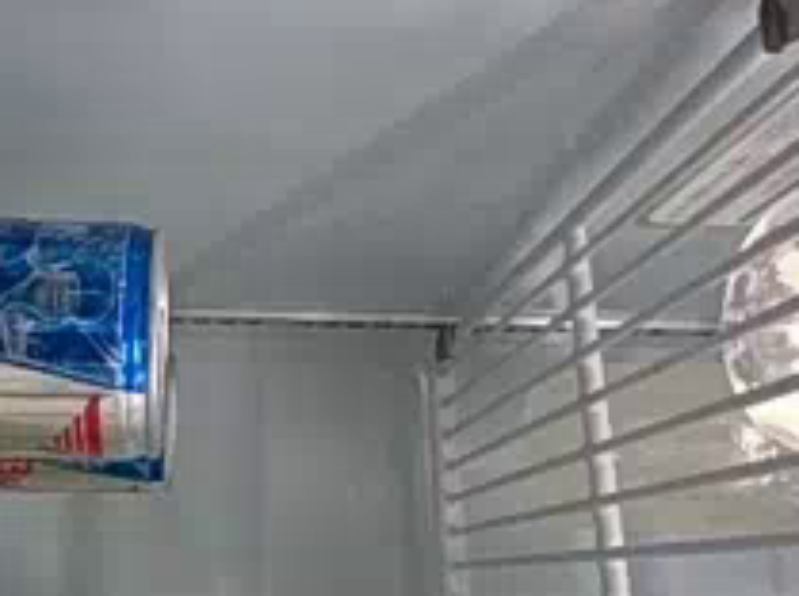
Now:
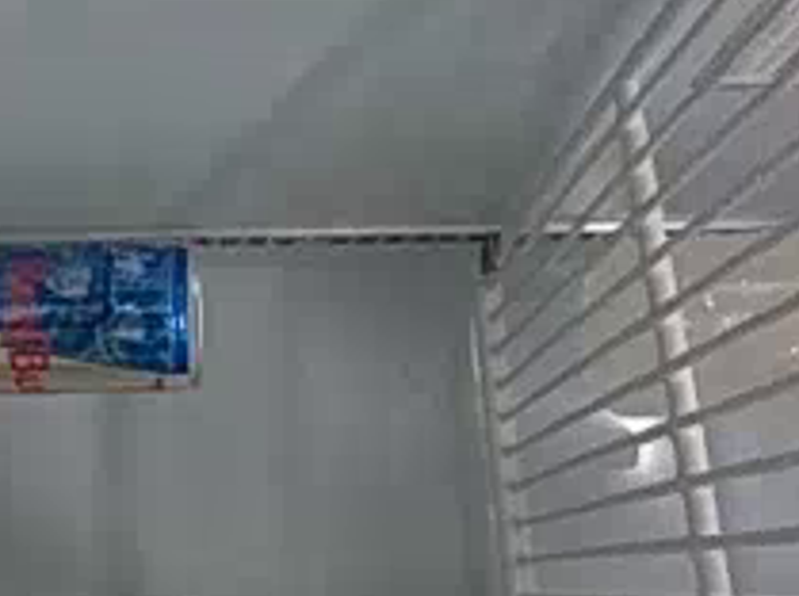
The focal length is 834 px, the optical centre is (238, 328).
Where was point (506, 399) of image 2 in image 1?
[455, 481]
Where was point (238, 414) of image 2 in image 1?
[202, 483]
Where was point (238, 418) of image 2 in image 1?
[202, 486]
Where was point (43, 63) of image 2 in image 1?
[39, 179]
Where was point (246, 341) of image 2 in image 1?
[212, 412]
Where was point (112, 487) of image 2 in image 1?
[78, 549]
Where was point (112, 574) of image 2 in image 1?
out of view
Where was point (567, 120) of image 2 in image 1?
[521, 243]
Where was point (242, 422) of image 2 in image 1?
[205, 490]
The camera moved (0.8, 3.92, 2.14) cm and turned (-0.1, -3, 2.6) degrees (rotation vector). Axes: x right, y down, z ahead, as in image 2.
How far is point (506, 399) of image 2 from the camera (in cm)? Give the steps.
In image 1: (455, 481)
Lens distortion: small
Without the rotation = (455, 481) rotated by (0.1, 3, -2.6) degrees = (509, 471)
Disparity in y = 471 − 399 = 72 px
Pixels from centre = 471 − 328 = 143 px
Depth = (focal length × move down − pixels from centre × move ahead) ÷ disparity = (834 × 3.92 − 143 × 2.14) ÷ 72 = (3269.28 − 306.02) ÷ 72 = 2963.26 ÷ 72 = 41.2 cm
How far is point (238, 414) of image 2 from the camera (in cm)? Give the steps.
In image 1: (202, 483)
Lens distortion: small
Without the rotation = (202, 483) rotated by (0.1, 3, -2.6) degrees = (253, 482)
Disparity in y = 482 − 414 = 68 px
Pixels from centre = 482 − 328 = 154 px
Depth = (focal length × move down − pixels from centre × move ahead) ÷ disparity = (834 × 3.92 − 154 × 2.14) ÷ 68 = (3269.28 − 329.56) ÷ 68 = 2939.72 ÷ 68 = 43.2 cm
